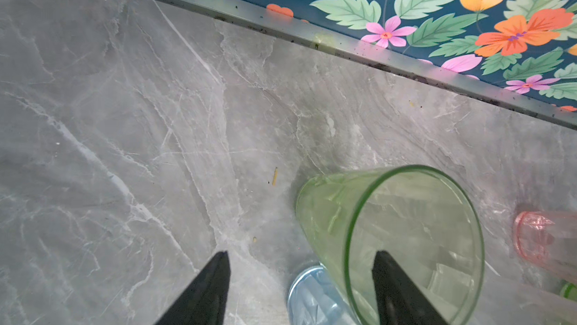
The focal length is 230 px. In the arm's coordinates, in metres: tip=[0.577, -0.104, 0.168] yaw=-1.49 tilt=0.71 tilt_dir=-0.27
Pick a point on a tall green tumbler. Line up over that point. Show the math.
Tall green tumbler: pixel (351, 218)
Going straight down, the gripper lands at: (259, 215)
Error right in the image ≈ 0.025 m
Error up in the image ≈ 0.015 m
Image right, in the arm's axes = (cos(yaw), sin(yaw)) = (cos(-1.49), sin(-1.49)) = (0.081, -0.997)
Image up, in the arm's axes = (-sin(yaw), cos(yaw)) = (0.997, 0.081)
Move = error right × image right + error up × image up = 0.025 × (0.081, -0.997) + 0.015 × (0.997, 0.081) = (0.017, -0.024) m
Target = tip + move = (0.577, -0.104) + (0.017, -0.024) = (0.594, -0.128) m
Length of the move = √(0.017² + (-0.024)²) = 0.029 m
Already lined up (within 0.02 m)? 0.029 ≥ 0.02, so no
